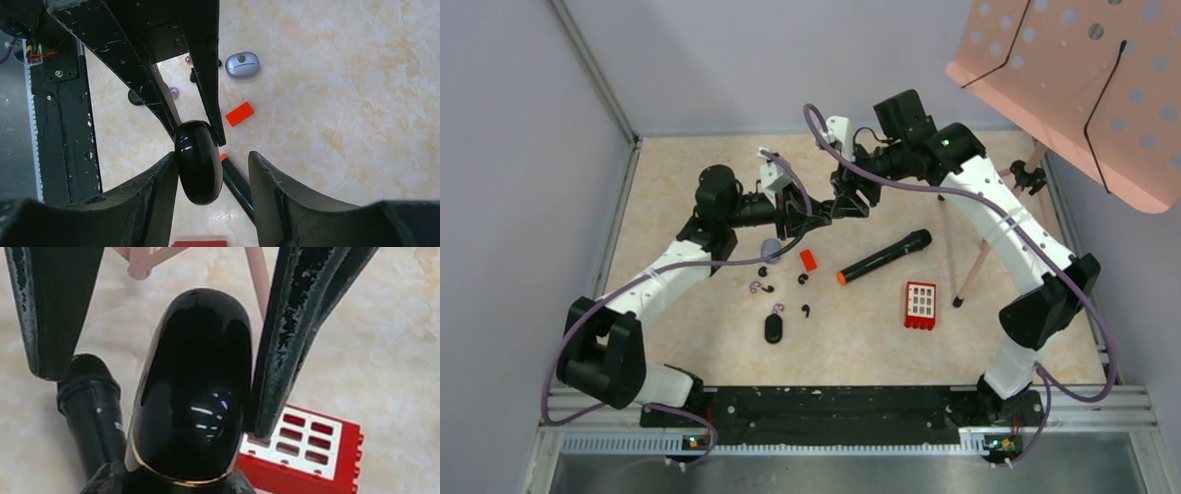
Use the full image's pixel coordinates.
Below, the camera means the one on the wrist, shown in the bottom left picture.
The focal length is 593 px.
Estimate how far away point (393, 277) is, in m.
0.629
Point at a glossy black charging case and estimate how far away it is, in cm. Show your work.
Pixel: (190, 422)
Endpoints: (135, 399), (244, 426)
Span in the image = sqrt((244 - 135)**2 + (426 - 399)**2) = 112 px
True span ~ 2.3 cm
Depth = focal length * true span / span in the image = 593 * 2.3 / 112 = 12.2 cm
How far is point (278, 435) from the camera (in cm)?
44.3
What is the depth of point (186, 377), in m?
0.119
